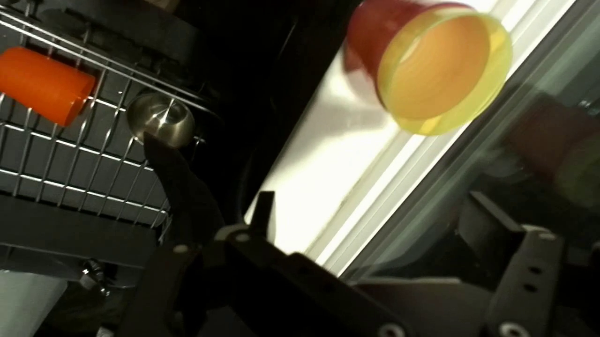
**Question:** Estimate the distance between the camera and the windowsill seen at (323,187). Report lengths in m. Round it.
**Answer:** It's about 0.38 m away.

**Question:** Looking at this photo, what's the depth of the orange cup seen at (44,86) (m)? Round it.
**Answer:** It's about 0.40 m away.

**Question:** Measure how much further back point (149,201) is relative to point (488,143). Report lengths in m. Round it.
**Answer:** 0.30 m more distance.

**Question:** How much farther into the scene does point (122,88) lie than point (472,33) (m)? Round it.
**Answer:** Depth difference is 0.29 m.

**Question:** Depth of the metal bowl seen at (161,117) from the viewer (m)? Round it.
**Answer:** Maybe 0.49 m.

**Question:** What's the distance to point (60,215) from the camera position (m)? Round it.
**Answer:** 0.57 m from the camera.

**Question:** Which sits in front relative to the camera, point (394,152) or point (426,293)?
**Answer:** The closer one is point (426,293).

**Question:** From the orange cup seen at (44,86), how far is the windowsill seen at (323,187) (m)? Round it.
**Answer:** I'd say 0.35 m.

